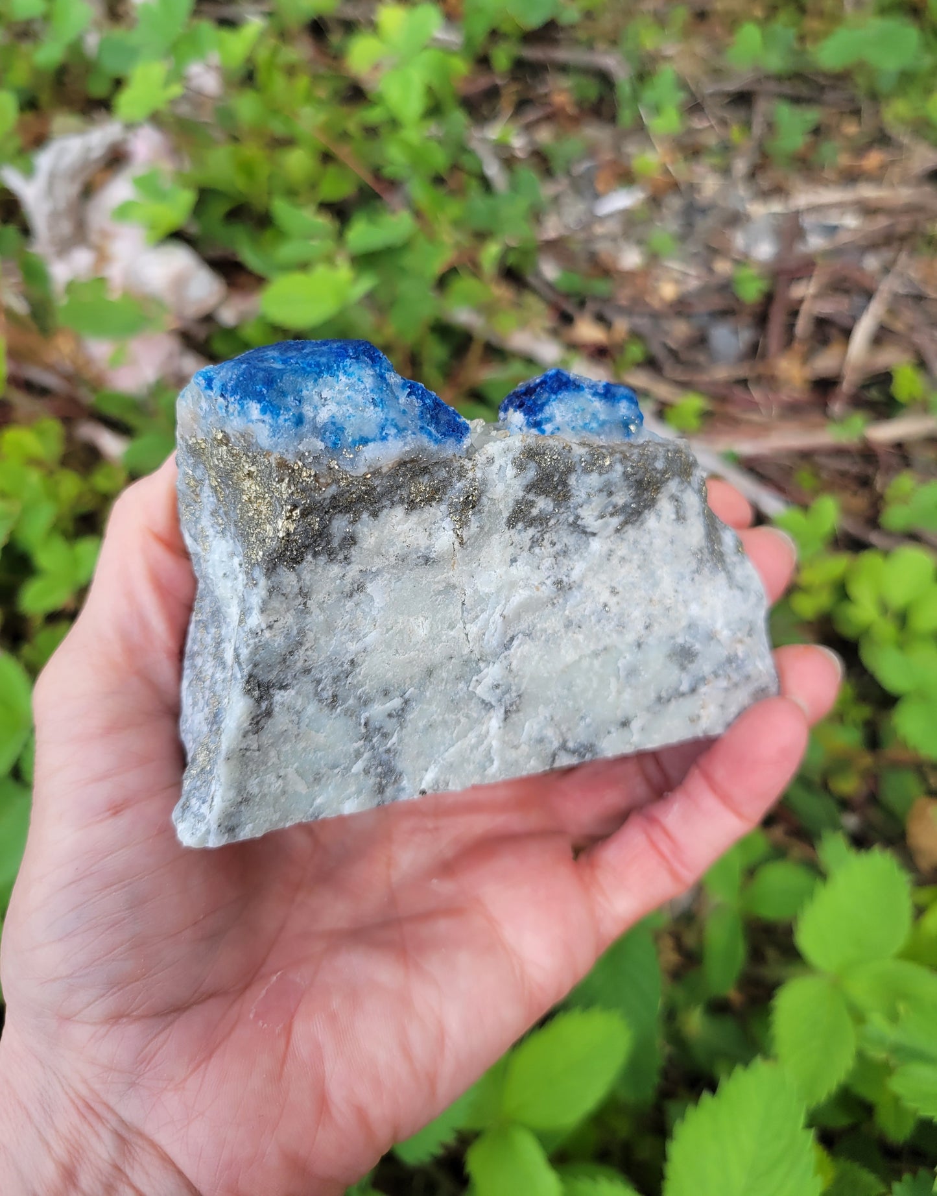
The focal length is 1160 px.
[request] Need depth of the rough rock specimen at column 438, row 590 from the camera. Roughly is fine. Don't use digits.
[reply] Two hundred six millimetres
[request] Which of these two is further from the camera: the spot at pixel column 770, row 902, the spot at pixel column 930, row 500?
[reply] The spot at pixel column 930, row 500
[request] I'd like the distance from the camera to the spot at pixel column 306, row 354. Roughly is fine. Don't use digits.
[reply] One hundred ninety-two millimetres
